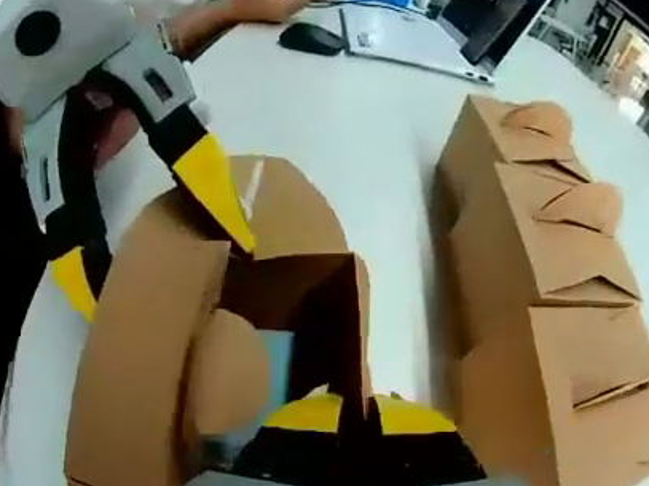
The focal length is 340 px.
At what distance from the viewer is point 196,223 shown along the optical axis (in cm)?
12.8

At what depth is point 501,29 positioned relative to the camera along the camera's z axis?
41.4 centimetres

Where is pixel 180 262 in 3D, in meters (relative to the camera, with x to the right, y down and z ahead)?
(-0.054, 0.007, 0.117)

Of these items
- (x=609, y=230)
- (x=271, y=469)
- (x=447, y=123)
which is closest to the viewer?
(x=271, y=469)

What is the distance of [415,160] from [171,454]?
0.972 feet

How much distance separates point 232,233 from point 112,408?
79mm

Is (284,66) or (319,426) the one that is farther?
(284,66)

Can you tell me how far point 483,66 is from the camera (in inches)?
18.09

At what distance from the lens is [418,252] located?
236 millimetres

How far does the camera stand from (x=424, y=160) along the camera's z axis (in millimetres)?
305

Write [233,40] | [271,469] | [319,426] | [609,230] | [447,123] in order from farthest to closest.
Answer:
1. [233,40]
2. [447,123]
3. [609,230]
4. [319,426]
5. [271,469]

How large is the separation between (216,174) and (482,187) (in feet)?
0.52

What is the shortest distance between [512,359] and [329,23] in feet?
2.11

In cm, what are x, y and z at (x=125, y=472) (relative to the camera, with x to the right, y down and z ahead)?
(-6.5, 7.2, 7.4)

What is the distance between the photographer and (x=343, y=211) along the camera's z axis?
25.1cm

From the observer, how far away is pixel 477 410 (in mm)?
142

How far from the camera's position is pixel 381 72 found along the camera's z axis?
0.42 meters

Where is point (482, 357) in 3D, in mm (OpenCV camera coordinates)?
(79, 60, 151)

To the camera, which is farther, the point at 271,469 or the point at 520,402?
the point at 520,402

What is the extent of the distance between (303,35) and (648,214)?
60.3 cm

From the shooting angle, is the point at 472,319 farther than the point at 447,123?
No

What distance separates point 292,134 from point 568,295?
0.853 ft

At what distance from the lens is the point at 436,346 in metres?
0.19
